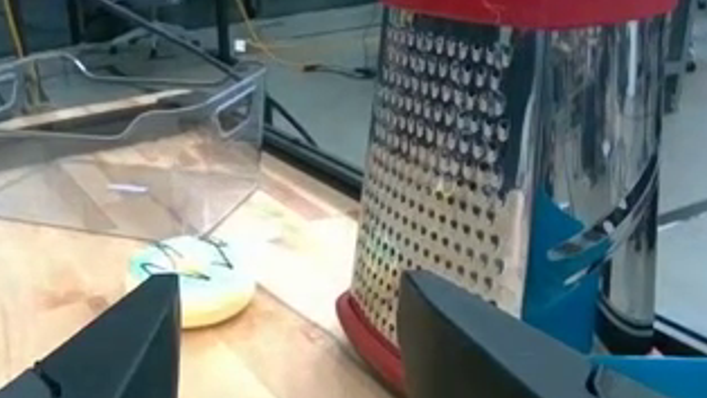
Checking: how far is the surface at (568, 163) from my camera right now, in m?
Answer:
0.295 metres
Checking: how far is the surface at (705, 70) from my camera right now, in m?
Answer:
4.404 metres
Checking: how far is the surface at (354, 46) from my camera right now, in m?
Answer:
4.936 metres
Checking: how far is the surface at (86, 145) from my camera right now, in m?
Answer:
0.525 metres
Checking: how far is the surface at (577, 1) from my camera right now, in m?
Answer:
0.273 metres
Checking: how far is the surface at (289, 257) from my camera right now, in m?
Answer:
0.521 metres
